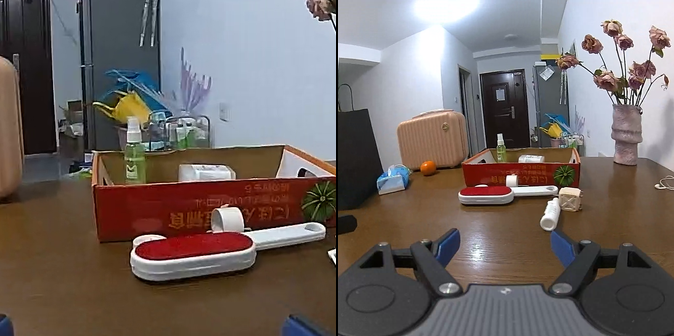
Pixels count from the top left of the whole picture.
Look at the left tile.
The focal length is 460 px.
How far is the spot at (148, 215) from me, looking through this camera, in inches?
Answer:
21.5 in from the camera.
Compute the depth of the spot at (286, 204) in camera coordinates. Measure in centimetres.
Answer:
Maybe 56.8 cm.
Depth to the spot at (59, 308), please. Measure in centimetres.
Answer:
It's about 39.6 cm away.
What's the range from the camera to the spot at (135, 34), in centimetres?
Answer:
Depth: 326.5 cm.
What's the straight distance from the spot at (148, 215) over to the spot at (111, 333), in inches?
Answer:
~8.1 in
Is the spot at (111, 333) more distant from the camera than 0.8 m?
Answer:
Nope.
